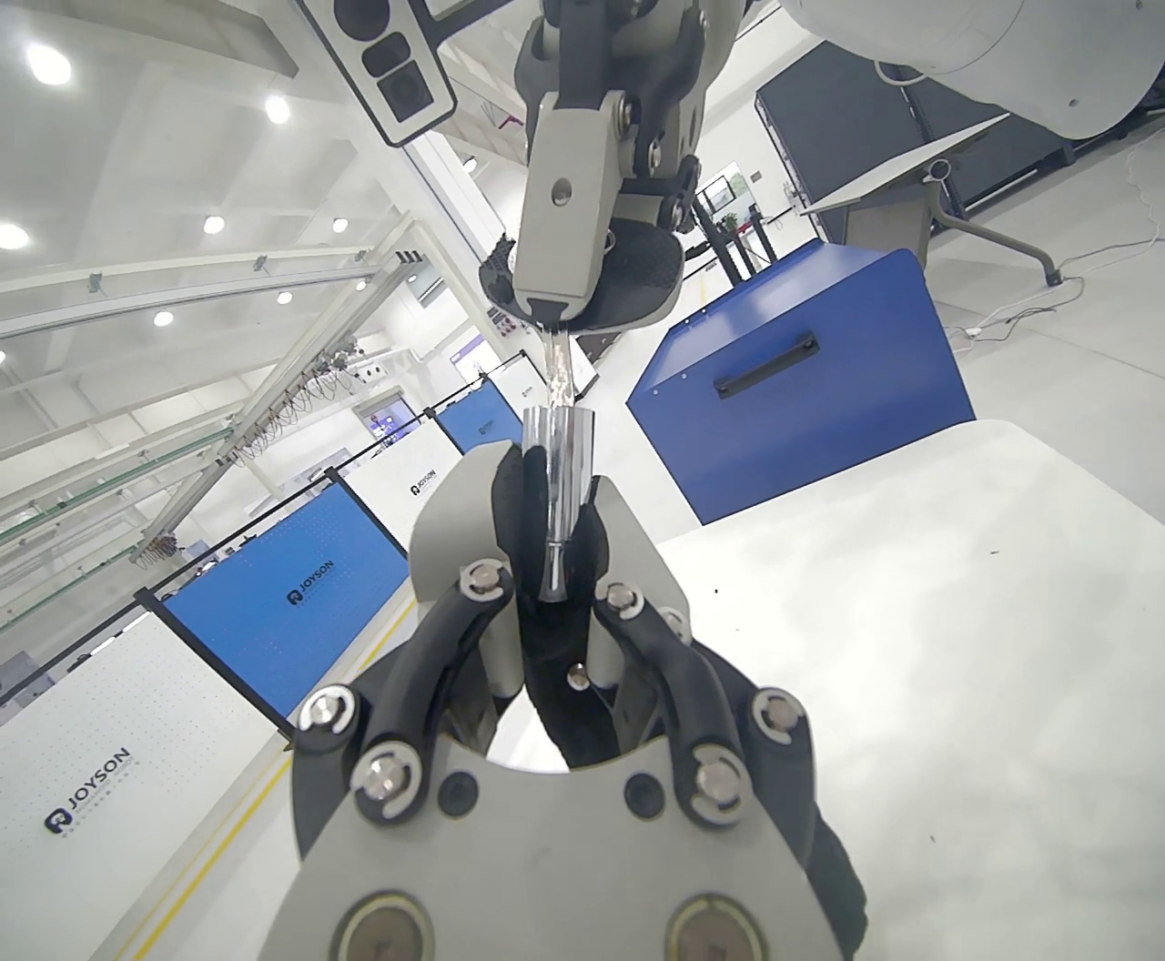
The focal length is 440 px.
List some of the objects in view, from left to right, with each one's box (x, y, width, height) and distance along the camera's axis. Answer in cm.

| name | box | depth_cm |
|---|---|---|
| blue partition panel | [165, 485, 243, 232] | 274.0 |
| ceiling light | [265, 95, 25, 30] | 339.0 |
| white partition panel | [346, 420, 115, 127] | 386.1 |
| blue partition panel | [437, 379, 85, 73] | 523.2 |
| white partition panel | [490, 357, 58, 62] | 619.2 |
| blue metal box | [628, 241, 346, 282] | 57.2 |
| black panel | [758, 43, 167, 159] | 285.0 |
| white folding table | [799, 113, 263, 173] | 191.3 |

